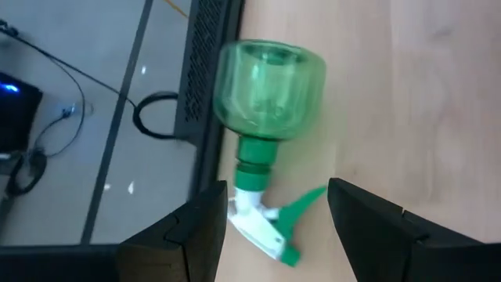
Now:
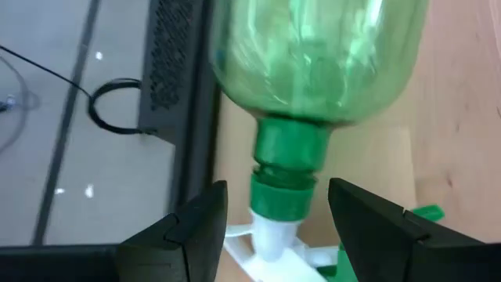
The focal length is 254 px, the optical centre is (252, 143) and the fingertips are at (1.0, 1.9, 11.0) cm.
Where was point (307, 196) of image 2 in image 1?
[265, 177]
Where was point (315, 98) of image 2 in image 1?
[268, 127]
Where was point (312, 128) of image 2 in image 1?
[269, 142]
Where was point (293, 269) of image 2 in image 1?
[256, 219]
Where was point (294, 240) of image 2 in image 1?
[258, 203]
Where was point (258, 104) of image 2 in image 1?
[240, 129]
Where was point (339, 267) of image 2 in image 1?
[279, 218]
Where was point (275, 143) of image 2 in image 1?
[248, 150]
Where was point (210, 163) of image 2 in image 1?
[216, 160]
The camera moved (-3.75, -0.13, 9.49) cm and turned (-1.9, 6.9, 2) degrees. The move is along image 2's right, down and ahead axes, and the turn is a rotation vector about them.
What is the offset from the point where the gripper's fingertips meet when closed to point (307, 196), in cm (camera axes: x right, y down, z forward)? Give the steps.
Match in image 1: (265, 177)
Lens distortion: small
Without the rotation = (265, 177) rotated by (1.9, -6.9, -2) degrees = (235, 169)
Disparity in x = 235 - 307 = -72 px
Pixels from centre = 235 - 252 = -17 px
Depth = (focal length × move right - pixels from centre × move ahead) / disparity = (254 × (-3.75) - (-17) × 9.49) / (-72) = (-952.5 - (-161.33)) / (-72) = -791.17 / (-72) = 11.0 cm
Right of the camera = (x - centre x) × depth / focal length = (307 - 252) × 11.0 / 254 = 2.4 cm
Down from the camera = (y - centre y) × depth / focal length = (196 - 143) × 11.0 / 254 = 2.3 cm
From the fingertips = (right, down, depth) - fingertips = (2.4, 2.3, 11.0) - (1.0, 1.9, 11.0) = (1.4, 0.4, 0.0) cm
Would the fingertips close on that exact spot? yes
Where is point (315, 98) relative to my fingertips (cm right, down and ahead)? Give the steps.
Match in image 1: (268, 127)
Lens distortion: small
Without the rotation = (268, 127) rotated by (1.9, -6.9, -2) degrees = (237, 119)
Disparity in x = 237 - 315 = -78 px
Pixels from centre = 237 - 252 = -15 px
Depth = (focal length × move right - pixels from centre × move ahead) / disparity = (254 × (-3.75) - (-15) × 9.49) / (-78) = (-952.5 - (-142.35)) / (-78) = -810.15 / (-78) = 10.4 cm
Right of the camera = (x - centre x) × depth / focal length = (315 - 252) × 10.4 / 254 = 2.6 cm
Down from the camera = (y - centre y) × depth / focal length = (98 - 143) × 10.4 / 254 = -1.8 cm
From the fingertips = (right, down, depth) - fingertips = (2.6, -1.8, 10.4) - (1.0, 1.9, 11.0) = (1.6, -3.7, -0.6) cm
Would the fingertips close on that exact spot? no
